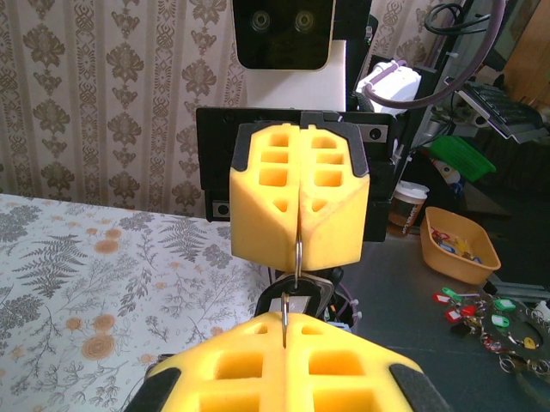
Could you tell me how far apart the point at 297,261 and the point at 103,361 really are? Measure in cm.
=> 44.8 cm
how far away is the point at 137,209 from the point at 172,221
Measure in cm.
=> 13.6 cm
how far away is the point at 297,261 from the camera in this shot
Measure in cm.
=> 9.9 cm
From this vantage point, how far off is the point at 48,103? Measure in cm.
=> 66.3 cm
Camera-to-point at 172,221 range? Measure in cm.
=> 73.1 cm
